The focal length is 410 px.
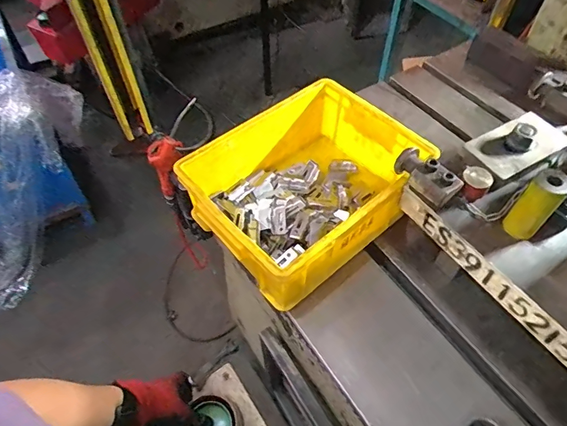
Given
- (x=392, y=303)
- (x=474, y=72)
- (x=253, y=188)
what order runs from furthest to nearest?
(x=474, y=72), (x=253, y=188), (x=392, y=303)

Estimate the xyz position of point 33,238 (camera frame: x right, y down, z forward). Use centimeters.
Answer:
(-102.7, 10.3, 169.8)

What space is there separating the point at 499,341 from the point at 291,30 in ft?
8.28

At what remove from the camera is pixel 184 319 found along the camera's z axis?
5.659 feet

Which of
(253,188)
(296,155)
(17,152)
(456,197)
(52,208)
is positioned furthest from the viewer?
(52,208)

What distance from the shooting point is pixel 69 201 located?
5.596ft

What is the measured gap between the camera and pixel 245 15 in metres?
2.67

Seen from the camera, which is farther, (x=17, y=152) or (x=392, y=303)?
(x=17, y=152)

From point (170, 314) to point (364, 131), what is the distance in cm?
125.7

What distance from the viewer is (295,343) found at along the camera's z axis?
67.2cm

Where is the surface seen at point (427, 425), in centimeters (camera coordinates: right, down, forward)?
(19.5, 28.6, 55.8)

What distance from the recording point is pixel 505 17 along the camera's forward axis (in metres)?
1.15

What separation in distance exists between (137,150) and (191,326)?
1021mm

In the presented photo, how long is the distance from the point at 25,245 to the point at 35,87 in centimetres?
64.4

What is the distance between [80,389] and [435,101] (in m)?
0.85

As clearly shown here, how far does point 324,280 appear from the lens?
64.0cm

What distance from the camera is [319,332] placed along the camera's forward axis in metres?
0.61

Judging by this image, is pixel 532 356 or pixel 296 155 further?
pixel 296 155

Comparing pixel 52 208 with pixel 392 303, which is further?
pixel 52 208

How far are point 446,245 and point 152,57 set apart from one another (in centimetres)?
246.7

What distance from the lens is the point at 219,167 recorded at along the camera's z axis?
69.5cm

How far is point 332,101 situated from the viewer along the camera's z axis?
783 millimetres

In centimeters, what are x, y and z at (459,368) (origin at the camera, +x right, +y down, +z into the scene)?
(25.2, 22.1, 59.1)
